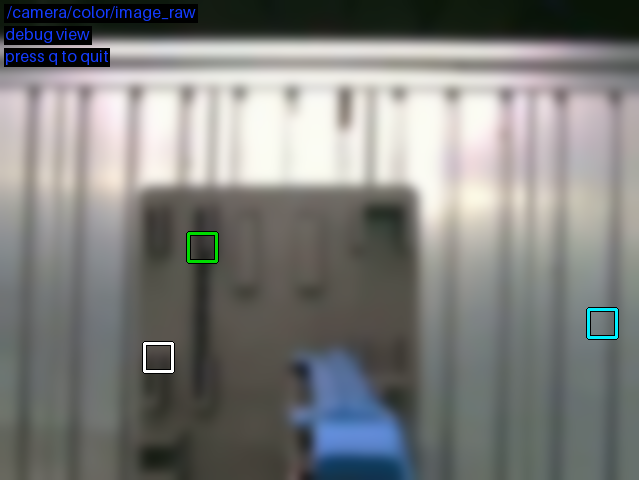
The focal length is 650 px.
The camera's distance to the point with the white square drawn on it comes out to 45.7cm.
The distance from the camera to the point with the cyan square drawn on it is 47.6cm.
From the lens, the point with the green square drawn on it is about 46.0cm away.
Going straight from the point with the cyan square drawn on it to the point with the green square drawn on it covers 29.5cm.
